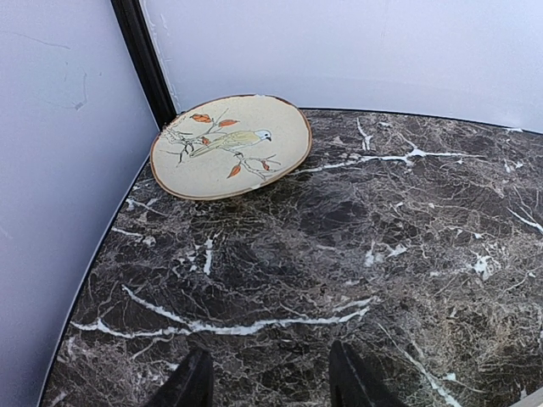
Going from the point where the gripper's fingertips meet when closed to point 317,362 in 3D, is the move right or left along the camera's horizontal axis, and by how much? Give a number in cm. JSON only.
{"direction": "right", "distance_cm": 3.8}

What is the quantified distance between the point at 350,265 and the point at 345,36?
29.5 cm

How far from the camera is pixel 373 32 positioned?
0.322m

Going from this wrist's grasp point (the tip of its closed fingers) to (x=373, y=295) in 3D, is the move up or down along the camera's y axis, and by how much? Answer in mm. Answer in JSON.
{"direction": "down", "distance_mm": 24}

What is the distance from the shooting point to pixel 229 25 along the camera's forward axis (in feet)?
1.158

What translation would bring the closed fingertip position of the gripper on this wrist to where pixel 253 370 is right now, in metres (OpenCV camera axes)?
(-0.011, 0.074, 0.107)

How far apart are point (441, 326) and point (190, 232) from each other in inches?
9.89

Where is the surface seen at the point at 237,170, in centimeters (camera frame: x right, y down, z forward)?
(-3.0, -3.9, 32.5)

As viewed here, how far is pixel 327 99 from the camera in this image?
1.366 feet

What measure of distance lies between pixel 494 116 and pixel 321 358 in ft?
1.468

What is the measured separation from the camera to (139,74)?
1.330 ft

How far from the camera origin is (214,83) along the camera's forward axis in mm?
429

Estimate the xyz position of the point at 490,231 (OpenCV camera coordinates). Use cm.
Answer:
(23.7, 2.9, 24.1)

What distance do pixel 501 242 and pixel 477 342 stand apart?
4.51 inches

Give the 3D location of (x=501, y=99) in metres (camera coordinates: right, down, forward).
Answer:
(0.373, -0.165, 0.331)

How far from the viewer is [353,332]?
0.207 meters

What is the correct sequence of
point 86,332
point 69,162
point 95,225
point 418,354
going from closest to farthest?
point 418,354
point 86,332
point 69,162
point 95,225

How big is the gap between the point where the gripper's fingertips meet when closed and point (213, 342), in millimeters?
145

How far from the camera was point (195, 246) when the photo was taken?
27.9 centimetres

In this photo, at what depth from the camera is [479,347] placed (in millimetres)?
175

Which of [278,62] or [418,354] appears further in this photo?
[278,62]

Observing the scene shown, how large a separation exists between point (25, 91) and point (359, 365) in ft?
1.145

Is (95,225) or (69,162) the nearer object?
(69,162)

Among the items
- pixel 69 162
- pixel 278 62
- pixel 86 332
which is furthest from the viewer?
pixel 278 62

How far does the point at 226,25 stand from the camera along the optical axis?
353 millimetres

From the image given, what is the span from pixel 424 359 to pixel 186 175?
0.301 meters

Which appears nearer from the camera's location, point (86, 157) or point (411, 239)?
point (411, 239)
